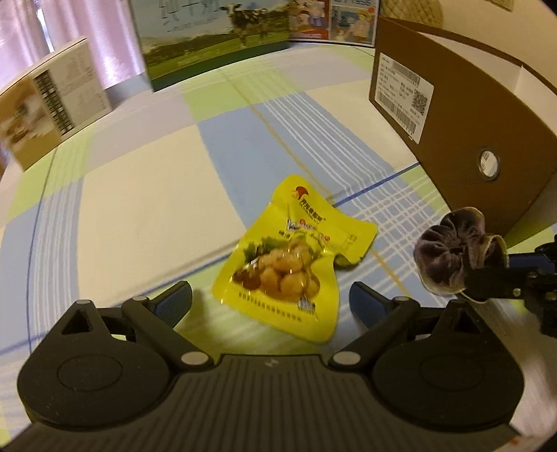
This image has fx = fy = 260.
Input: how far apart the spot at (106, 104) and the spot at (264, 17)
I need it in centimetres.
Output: 29.9 cm
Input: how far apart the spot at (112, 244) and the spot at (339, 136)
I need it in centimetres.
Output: 23.7 cm
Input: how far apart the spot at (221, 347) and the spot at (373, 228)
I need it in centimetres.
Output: 13.0 cm
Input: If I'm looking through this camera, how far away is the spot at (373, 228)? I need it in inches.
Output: 7.0 in
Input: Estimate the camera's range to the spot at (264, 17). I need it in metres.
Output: 0.348 m
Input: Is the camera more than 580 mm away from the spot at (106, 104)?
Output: no
